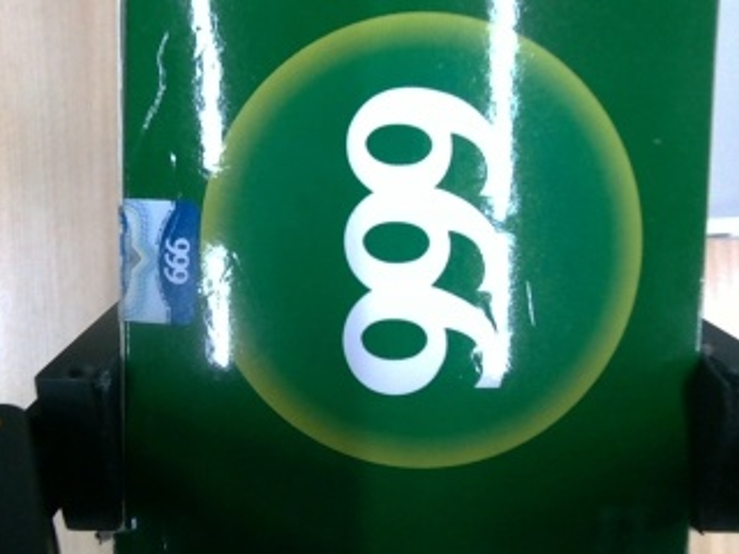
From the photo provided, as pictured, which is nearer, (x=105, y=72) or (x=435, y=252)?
(x=435, y=252)

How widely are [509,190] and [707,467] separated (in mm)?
42

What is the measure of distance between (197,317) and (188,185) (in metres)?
0.01

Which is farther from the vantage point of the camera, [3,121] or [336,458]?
[3,121]

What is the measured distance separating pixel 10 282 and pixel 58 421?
0.25 m

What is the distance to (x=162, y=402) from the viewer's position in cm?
5.8

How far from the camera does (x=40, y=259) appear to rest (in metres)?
0.26

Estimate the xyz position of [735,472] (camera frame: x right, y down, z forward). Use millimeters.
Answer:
(44, 24, 62)

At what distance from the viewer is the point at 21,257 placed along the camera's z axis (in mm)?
259

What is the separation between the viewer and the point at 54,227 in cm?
26.2

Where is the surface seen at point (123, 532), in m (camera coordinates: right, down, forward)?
(-0.031, 0.032, 0.061)

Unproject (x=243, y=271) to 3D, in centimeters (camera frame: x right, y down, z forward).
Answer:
(-1.4, -0.1, 5.6)

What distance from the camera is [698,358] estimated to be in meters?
0.06

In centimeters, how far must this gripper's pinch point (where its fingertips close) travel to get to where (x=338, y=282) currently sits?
5.8

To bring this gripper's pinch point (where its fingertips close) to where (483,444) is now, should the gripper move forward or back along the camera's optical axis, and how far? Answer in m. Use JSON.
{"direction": "back", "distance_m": 0.054}

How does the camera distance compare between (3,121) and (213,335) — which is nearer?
(213,335)

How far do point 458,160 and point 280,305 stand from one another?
2.5 centimetres

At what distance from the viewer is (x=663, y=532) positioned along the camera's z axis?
64mm

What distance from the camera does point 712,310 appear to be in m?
0.34

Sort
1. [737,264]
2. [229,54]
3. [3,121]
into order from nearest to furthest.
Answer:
[229,54]
[3,121]
[737,264]

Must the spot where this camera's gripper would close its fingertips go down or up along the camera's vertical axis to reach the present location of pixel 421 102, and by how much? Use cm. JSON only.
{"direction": "up", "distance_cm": 2.6}

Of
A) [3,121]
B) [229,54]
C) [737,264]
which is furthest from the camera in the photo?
[737,264]

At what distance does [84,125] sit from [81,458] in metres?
0.26

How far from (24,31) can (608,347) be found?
0.32 m

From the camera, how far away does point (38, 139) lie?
10.25 inches

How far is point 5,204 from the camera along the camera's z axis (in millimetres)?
258

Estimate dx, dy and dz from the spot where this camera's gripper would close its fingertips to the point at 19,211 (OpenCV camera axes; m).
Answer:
(-0.191, -0.042, 0.146)
